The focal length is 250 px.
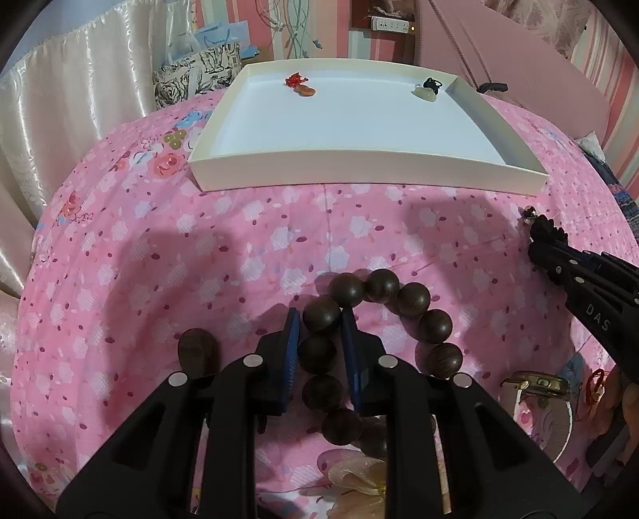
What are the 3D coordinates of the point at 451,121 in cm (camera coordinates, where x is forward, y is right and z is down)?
(24.4, 16.5, -16.6)

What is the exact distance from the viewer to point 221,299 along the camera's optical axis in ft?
0.446

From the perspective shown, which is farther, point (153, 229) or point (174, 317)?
point (153, 229)

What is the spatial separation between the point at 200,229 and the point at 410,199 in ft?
0.508

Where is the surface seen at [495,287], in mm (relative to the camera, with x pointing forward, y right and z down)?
(137, 120, 23)

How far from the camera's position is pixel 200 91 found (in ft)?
1.442

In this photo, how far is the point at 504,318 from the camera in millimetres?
125

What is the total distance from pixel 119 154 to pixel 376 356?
13.69 inches

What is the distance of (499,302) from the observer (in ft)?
0.430

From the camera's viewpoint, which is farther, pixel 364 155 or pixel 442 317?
pixel 364 155

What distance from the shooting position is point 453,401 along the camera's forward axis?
0.055m

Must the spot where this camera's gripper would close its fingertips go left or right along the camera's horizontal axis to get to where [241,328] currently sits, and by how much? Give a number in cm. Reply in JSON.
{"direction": "left", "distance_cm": 4.3}

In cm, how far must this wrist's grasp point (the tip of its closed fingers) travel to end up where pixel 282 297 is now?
2.4

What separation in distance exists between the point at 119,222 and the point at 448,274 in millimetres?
252

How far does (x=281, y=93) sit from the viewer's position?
26.7cm

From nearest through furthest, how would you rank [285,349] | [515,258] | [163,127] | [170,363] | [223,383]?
[223,383], [285,349], [170,363], [515,258], [163,127]

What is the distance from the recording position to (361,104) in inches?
9.85

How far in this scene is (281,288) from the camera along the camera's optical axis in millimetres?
140

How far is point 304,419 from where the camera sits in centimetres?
10.3

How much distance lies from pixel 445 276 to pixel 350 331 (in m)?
0.084

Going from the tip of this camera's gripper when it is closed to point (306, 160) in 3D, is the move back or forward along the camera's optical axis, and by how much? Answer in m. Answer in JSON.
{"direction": "forward", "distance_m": 0.030}

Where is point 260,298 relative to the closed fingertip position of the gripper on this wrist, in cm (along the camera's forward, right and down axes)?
(0.6, -3.3, -1.0)

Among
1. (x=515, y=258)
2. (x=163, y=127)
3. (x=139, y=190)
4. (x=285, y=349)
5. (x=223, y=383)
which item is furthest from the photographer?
(x=163, y=127)

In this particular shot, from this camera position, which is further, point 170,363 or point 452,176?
point 452,176

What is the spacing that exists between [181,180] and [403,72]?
33.7cm

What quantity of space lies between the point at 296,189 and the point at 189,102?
0.874 feet

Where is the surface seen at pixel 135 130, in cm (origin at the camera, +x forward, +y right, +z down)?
(25.3, -26.8, -18.2)
